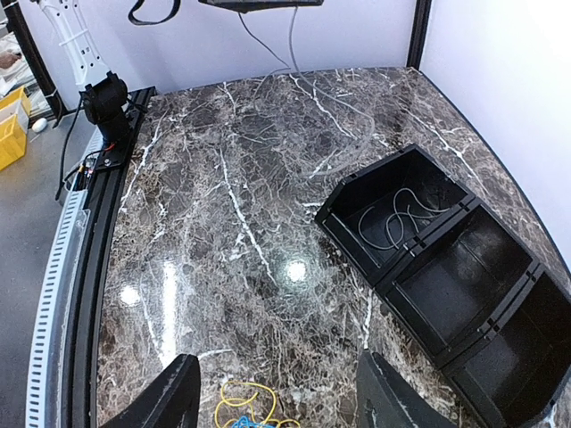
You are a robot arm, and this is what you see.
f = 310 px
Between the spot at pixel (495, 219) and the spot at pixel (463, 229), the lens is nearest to the spot at pixel (495, 219).
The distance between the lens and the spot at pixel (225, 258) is forty centimetres.
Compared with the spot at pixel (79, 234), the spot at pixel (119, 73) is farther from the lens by twenty-three centimetres.
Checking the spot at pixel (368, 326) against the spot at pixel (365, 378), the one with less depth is the spot at pixel (365, 378).
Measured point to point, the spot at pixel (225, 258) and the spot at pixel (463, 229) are thirty-three centimetres apart.
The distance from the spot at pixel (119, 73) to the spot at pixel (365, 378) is eighty-three centimetres.
